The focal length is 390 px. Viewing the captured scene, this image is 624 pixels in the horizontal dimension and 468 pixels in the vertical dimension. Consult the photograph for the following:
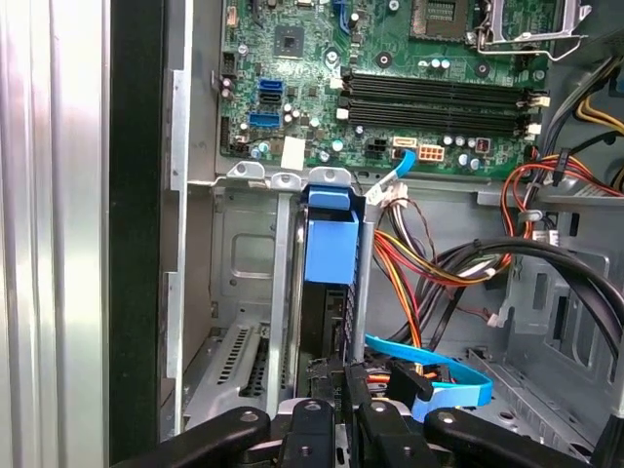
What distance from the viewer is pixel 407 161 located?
0.839 feet

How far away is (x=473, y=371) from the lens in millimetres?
182

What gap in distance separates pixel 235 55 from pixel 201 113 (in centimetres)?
6.0

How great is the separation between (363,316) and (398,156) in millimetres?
154

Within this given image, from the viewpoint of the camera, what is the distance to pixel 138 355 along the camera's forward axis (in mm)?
150

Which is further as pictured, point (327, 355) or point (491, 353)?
point (491, 353)

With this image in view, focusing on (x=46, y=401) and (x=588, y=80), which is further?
(x=46, y=401)

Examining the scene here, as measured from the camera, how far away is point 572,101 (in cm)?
28.5

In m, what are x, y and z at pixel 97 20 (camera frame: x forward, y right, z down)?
(0.298, -0.167, -0.171)

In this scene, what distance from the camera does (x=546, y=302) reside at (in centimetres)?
27.0

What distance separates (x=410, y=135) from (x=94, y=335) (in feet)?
1.026

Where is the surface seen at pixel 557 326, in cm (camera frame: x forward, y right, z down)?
(32.6, 20.9, 7.4)

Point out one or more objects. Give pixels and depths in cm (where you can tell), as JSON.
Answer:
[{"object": "flat blue cable", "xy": [439, 385]}, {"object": "disk", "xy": [331, 249], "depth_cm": 16.4}]

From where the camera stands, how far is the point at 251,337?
0.291 m

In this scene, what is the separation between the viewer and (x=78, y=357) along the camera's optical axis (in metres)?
0.332

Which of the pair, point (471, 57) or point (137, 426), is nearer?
point (137, 426)

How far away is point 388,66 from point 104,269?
28.2 centimetres

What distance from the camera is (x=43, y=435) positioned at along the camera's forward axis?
33.9cm
